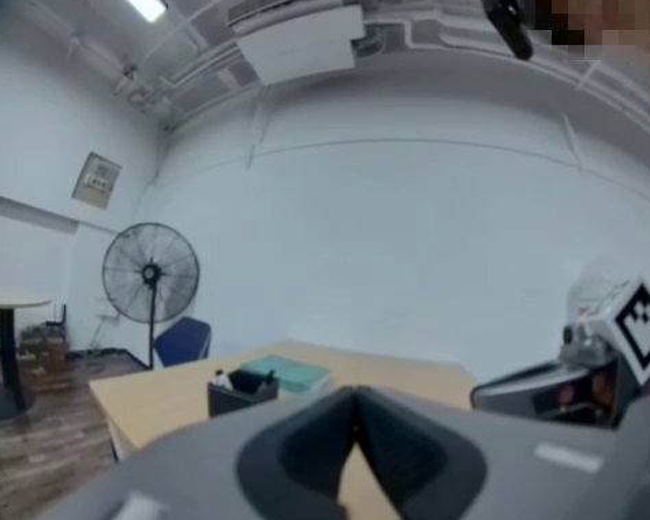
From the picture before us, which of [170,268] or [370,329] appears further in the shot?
[170,268]

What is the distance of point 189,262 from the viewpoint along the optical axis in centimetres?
164.5

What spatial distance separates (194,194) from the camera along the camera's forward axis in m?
1.837

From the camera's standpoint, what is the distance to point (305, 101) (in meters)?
1.700

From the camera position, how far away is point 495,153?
41.45 inches

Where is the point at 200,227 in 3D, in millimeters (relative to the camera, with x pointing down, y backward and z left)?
(-301, -1692, 1082)

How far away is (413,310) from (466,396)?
0.577m

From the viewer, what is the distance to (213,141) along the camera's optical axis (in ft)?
6.455

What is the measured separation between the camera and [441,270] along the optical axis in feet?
3.319

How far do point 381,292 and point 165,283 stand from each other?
5.673 feet

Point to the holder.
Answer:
(242,391)

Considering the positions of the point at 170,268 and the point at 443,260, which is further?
the point at 170,268

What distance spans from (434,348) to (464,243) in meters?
0.615

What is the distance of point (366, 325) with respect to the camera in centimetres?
107.8

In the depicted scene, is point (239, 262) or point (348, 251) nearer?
point (348, 251)

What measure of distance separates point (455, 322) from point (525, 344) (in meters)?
0.452

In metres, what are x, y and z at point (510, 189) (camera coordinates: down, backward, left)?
(-0.489, -0.973, -1.129)

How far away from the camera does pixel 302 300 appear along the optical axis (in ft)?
4.046
